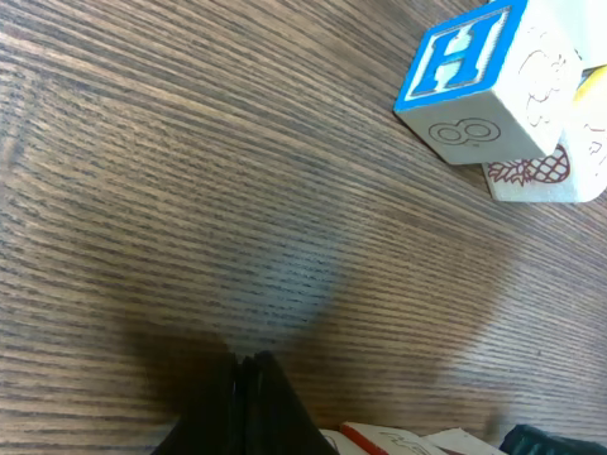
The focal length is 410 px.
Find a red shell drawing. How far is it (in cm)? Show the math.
Location: (545, 169)
Opposite edges: (494, 181), (568, 161)
Apparent size = √((568 - 494)² + (181 - 161)²) = 77 px
Actual size ≈ 2.2 cm
Distance from the camera = focal length × actual size / apparent size = 410 × 2.2 / 77 = 11.7 cm
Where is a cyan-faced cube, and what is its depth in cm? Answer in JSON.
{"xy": [483, 103], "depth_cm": 9.9}
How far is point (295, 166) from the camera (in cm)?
10.5
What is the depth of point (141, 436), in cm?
9.1
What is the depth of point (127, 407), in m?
0.089
